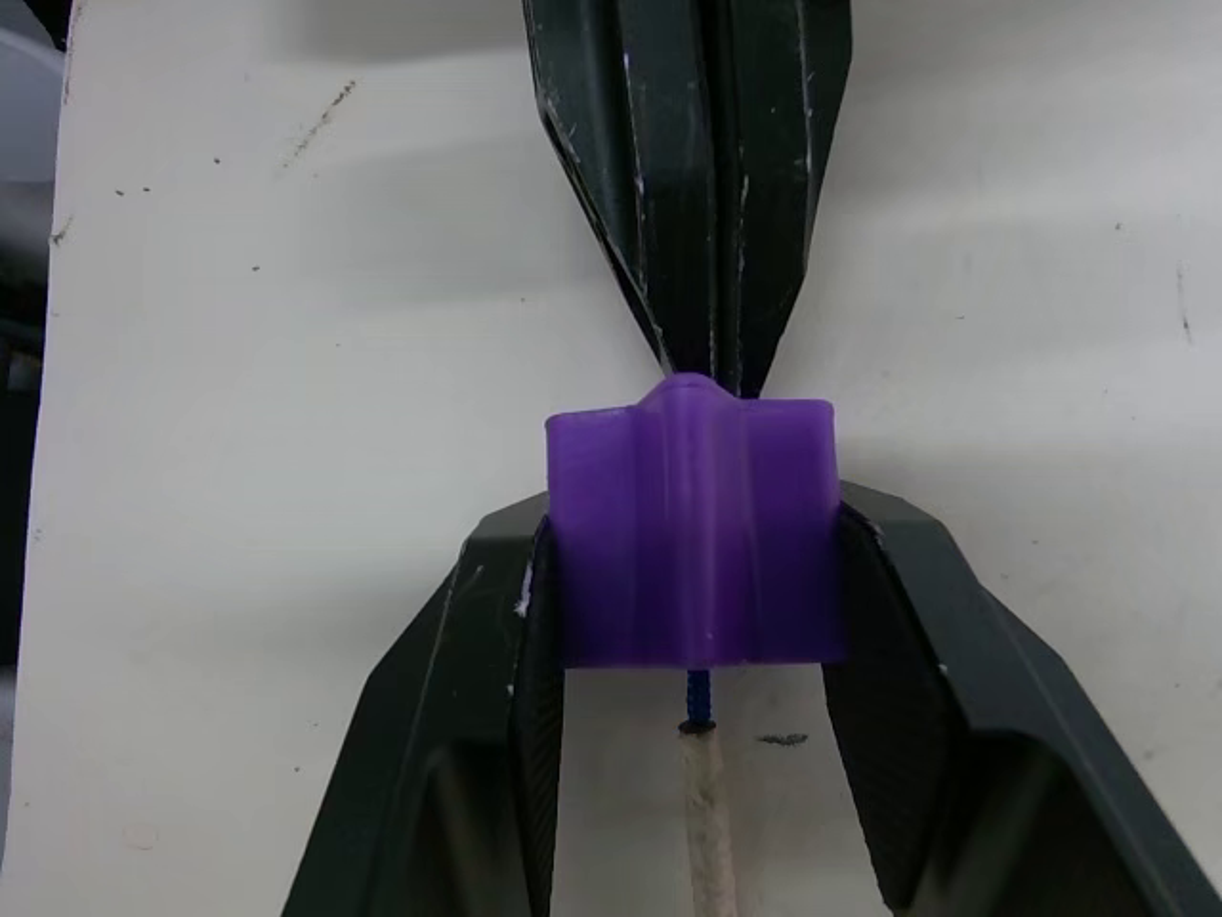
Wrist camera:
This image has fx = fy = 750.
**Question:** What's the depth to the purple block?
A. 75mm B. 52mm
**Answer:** A.

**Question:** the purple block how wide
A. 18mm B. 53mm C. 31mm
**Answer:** C.

